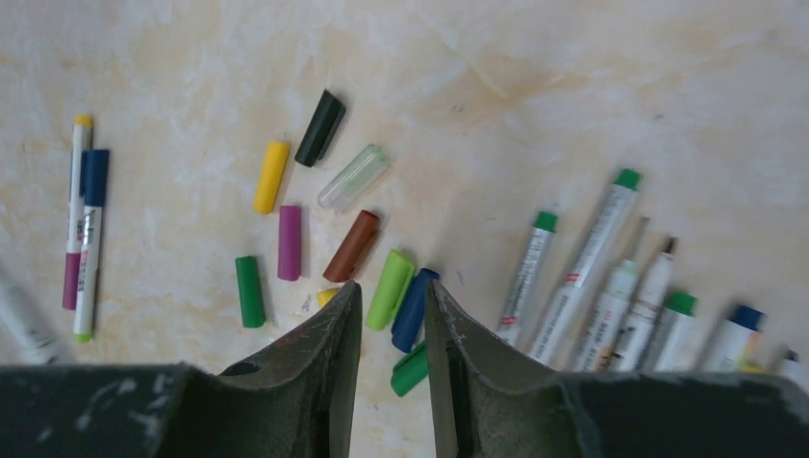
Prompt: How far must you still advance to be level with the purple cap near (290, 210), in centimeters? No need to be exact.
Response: Around 8 centimeters forward.

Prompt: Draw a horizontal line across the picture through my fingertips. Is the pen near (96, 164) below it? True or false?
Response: False.

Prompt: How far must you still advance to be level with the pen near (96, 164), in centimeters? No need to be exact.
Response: Around 14 centimeters forward.

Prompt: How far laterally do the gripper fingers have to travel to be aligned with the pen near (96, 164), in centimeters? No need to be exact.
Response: About 21 centimeters left, I think.

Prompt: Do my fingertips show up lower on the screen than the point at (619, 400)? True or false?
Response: False.

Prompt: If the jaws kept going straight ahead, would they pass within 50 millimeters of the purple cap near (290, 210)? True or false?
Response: False.

